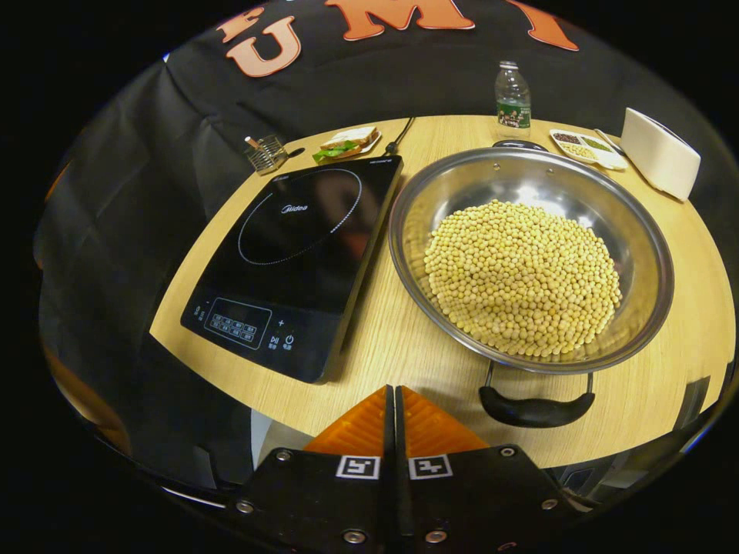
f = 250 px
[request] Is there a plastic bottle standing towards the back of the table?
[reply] Yes, a clear plastic bottle with a green label stands near the back edge of the table.
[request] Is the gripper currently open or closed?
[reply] It is closed.
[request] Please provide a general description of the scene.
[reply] A light wooden table holds a black induction cooktop on the left and a large metal pan of yellowish beans on the right. Towards the back are a small wire basket, a sandwich, a bottle, a divided dish of food and a white object, with dark fabric and large orange letters behind them. A gripper with orange fingers is visible at the bottom of the view.
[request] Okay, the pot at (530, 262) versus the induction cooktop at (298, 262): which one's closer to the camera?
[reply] The pot.
